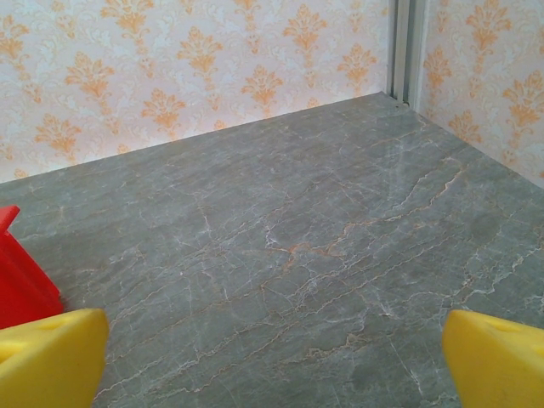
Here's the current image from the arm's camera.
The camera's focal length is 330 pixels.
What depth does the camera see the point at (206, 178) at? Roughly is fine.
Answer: 36 cm
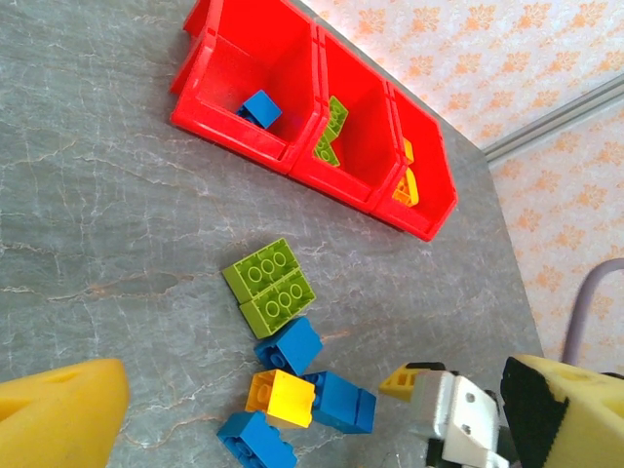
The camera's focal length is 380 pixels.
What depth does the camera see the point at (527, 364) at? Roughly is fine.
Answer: 8 cm
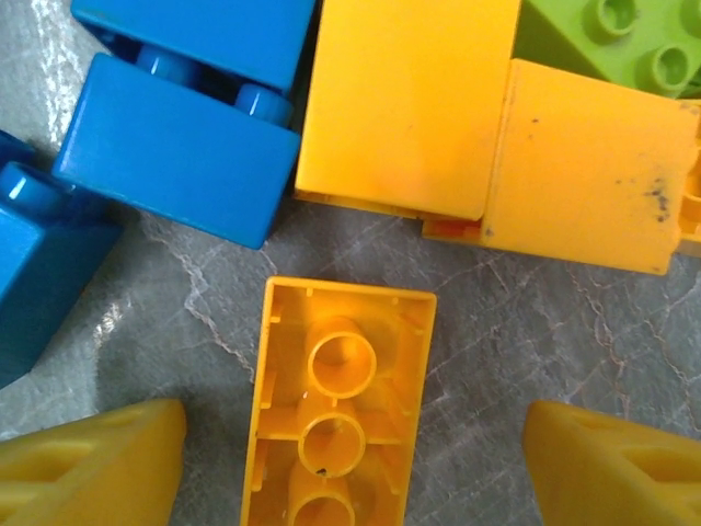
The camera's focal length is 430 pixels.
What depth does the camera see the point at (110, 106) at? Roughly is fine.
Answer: 6 cm
